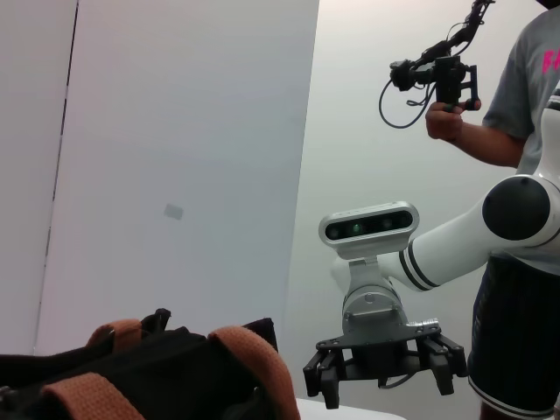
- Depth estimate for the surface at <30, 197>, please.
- about 82.3cm
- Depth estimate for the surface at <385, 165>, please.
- about 266.5cm
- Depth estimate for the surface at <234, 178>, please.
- about 89.4cm
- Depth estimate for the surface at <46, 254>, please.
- about 87.7cm
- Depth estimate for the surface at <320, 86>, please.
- about 273.3cm
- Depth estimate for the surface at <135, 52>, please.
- about 89.6cm
